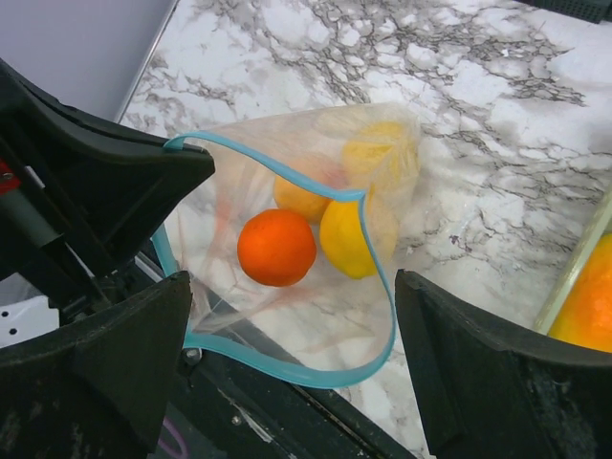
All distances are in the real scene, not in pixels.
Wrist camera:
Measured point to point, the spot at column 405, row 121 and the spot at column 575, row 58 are 6.5 inches apart.
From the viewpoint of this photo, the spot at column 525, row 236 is 14.0 inches away.
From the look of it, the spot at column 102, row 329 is 3.5 inches from the camera.
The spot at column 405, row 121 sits 15.9 inches from the camera.
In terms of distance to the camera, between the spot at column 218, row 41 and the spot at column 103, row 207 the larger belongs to the spot at column 218, row 41.
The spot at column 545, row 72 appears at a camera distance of 14.2 inches.
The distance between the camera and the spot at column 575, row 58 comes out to 13.9 inches.
